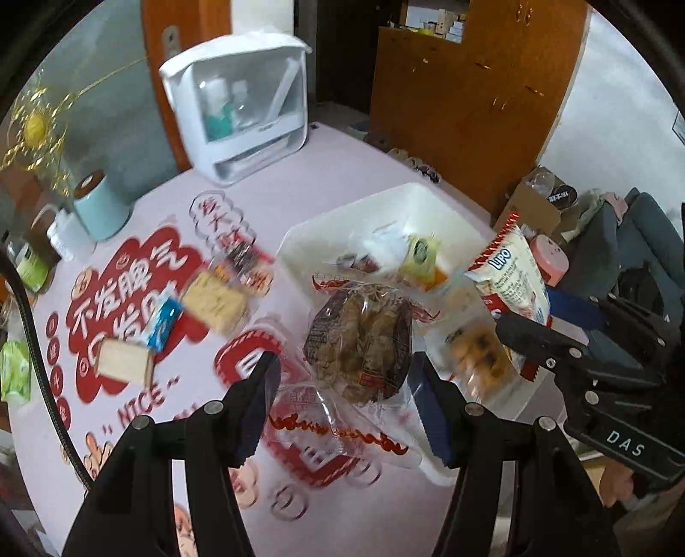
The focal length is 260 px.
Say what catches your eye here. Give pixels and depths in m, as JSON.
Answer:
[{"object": "pink bench", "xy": [351, 172], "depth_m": 0.515}, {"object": "tan block", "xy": [124, 364], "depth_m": 0.264}, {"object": "pale cracker pack", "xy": [216, 300], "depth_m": 0.310}, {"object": "white rectangular plastic tray", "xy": [422, 193], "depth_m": 0.365}, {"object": "blue wrapper", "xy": [163, 324], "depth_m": 0.299}]

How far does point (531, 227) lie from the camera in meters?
1.211

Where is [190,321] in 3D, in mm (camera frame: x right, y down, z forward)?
(-208, 43, 323)

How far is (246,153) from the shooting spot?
44.5 cm

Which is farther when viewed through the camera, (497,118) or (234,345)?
(497,118)

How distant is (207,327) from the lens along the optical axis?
32.0 cm

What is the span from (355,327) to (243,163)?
48.4 centimetres

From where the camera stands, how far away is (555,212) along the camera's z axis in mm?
1012

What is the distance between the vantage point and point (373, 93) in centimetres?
168.0

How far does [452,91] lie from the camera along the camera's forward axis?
122.2cm

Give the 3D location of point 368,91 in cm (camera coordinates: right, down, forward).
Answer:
(29.6, -206.5, 215.8)

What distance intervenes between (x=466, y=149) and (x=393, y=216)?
5.092 ft

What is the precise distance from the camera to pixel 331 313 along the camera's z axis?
0.123 metres

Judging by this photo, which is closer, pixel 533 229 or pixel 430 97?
pixel 533 229

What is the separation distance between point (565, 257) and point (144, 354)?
1.718 meters

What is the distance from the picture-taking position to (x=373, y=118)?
1856 millimetres

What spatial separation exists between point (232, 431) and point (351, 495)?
24.1 centimetres

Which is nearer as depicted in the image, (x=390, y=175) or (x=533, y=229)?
(x=390, y=175)
